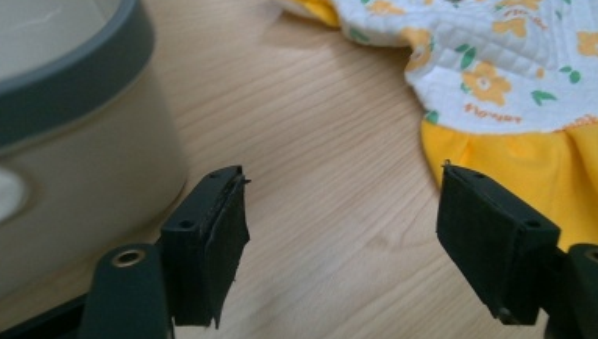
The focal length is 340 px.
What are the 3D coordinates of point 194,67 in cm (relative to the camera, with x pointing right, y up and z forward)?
(-6.8, 6.6, 22.3)

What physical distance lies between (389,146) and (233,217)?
0.388 ft

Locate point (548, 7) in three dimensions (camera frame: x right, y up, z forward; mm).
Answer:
(169, 110, 223)

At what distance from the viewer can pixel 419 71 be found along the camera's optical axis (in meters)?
0.203

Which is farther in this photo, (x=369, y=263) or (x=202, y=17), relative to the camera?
(x=202, y=17)

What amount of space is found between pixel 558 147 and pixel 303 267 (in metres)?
0.153

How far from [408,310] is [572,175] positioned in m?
0.119

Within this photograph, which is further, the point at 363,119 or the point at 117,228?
the point at 363,119

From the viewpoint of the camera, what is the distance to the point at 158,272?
0.062m

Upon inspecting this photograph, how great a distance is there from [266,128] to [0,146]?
122 millimetres

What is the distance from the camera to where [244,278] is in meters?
0.145

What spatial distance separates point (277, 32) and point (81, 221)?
17.6 cm

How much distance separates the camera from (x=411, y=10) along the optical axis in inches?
9.12

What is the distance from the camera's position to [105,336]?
50 mm

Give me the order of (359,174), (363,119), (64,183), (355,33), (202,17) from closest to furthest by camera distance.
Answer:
(64,183) < (359,174) < (363,119) < (355,33) < (202,17)

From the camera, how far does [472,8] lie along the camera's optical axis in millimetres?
244

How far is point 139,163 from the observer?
0.131m

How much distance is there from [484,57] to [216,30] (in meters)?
0.181

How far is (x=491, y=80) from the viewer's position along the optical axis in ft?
0.654

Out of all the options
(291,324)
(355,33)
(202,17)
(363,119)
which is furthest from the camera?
(202,17)

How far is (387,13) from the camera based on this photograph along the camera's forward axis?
0.222m

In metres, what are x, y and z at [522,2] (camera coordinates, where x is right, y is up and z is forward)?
(0.149, 0.112, 0.221)
